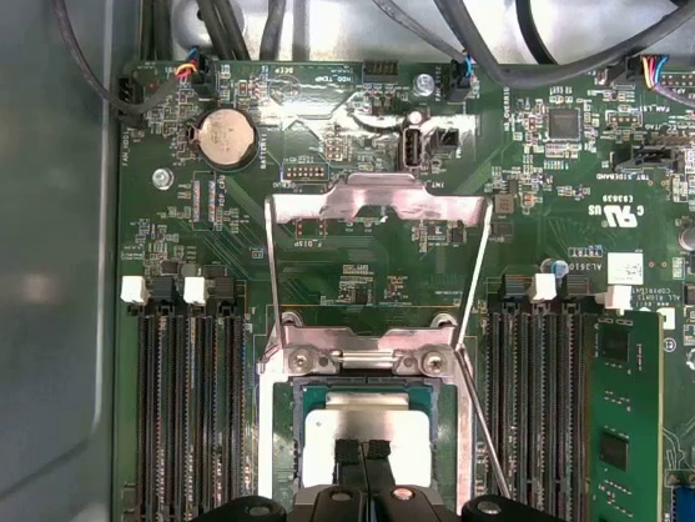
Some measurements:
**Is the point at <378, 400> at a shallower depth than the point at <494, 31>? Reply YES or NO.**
YES

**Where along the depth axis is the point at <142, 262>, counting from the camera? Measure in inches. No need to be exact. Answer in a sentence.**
The camera is separated from the point at <142, 262> by 7 inches.

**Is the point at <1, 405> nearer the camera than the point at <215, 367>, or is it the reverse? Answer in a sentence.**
Of the point at <1, 405> and the point at <215, 367>, the one in front from the camera's view is the point at <1, 405>.

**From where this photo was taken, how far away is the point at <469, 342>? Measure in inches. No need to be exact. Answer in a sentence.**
The distance from the camera to the point at <469, 342> comes out to 7 inches.

